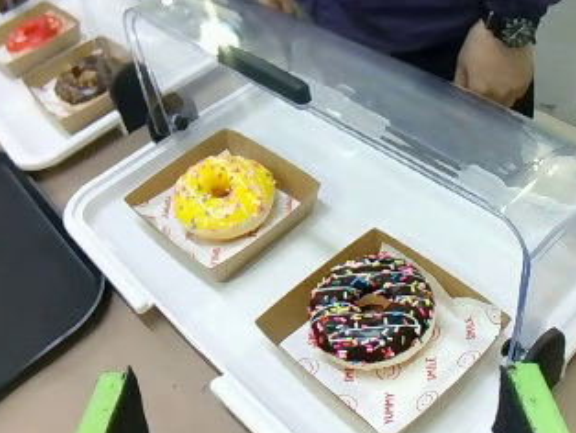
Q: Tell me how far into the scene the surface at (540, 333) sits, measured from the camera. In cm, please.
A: 42.3
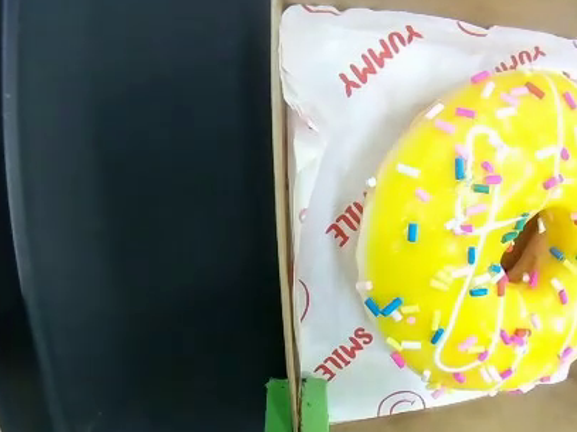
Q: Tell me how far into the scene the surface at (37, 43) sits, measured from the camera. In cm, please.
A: 12.3
